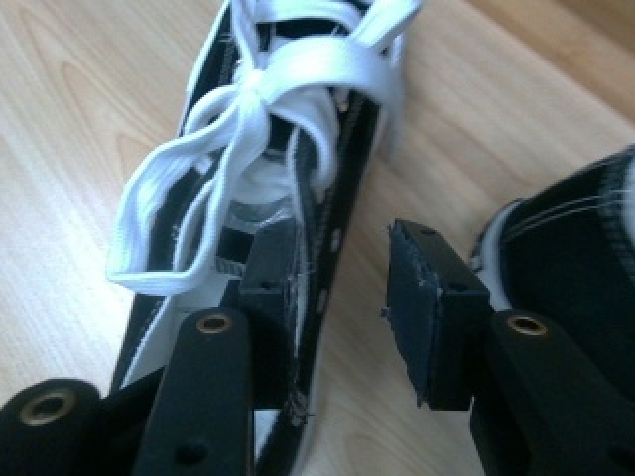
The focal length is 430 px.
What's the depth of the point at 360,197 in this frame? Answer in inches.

7.8 inches

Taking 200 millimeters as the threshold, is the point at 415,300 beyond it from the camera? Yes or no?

No

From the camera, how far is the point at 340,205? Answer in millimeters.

150 millimeters

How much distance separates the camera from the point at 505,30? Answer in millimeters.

221 millimeters

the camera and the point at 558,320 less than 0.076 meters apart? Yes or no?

No

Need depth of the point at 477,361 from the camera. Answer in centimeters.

7.7 centimeters

